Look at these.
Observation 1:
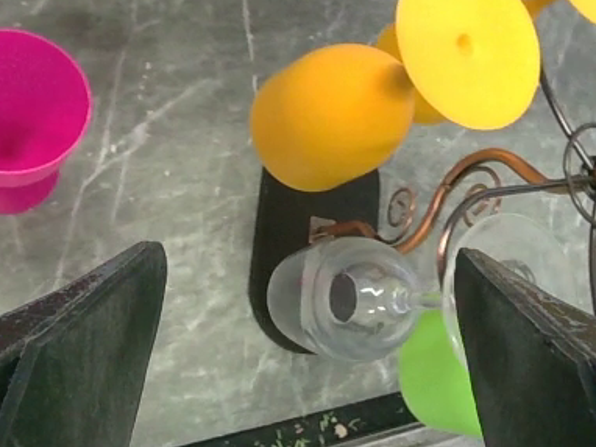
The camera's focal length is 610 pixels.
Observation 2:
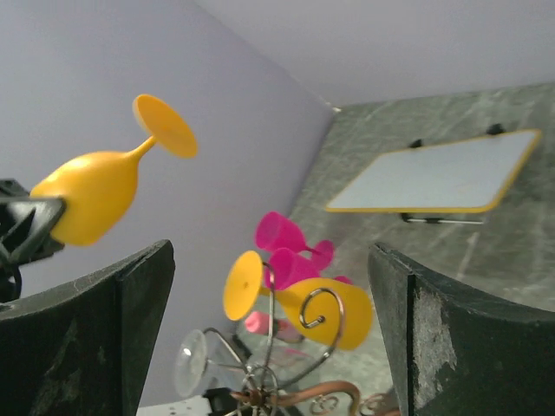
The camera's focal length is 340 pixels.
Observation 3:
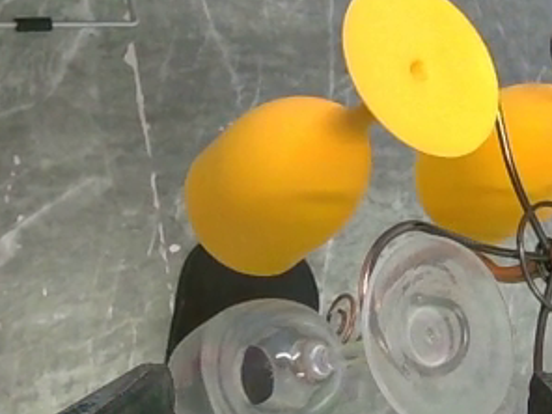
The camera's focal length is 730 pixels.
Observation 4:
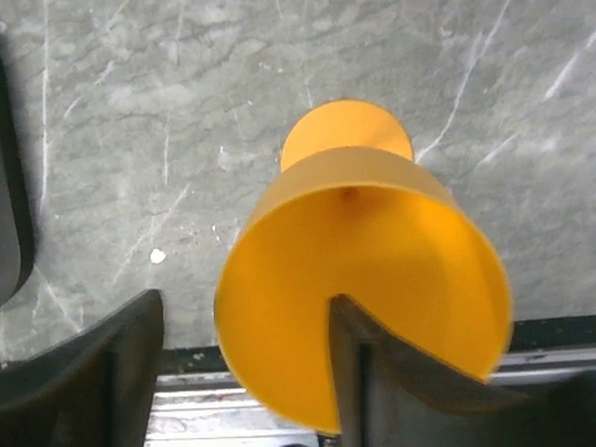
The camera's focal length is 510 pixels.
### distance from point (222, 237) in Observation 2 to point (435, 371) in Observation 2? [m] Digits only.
0.836

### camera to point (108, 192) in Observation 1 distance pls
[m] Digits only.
0.508

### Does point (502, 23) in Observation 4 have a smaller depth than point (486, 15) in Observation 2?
yes

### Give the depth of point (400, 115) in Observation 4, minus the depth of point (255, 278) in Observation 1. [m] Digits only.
-0.260

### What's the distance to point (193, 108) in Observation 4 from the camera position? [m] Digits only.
0.289

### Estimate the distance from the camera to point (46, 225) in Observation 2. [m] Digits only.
0.334

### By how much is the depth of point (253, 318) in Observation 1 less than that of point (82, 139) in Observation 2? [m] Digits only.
0.156

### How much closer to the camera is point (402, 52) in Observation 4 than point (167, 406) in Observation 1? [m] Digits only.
0.235

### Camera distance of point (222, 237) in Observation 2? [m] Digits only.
0.901

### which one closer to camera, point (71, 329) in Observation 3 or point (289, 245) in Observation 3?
point (289, 245) in Observation 3

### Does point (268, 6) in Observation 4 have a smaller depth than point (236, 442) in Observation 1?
yes

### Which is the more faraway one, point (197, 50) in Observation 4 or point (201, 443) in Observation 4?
point (201, 443) in Observation 4

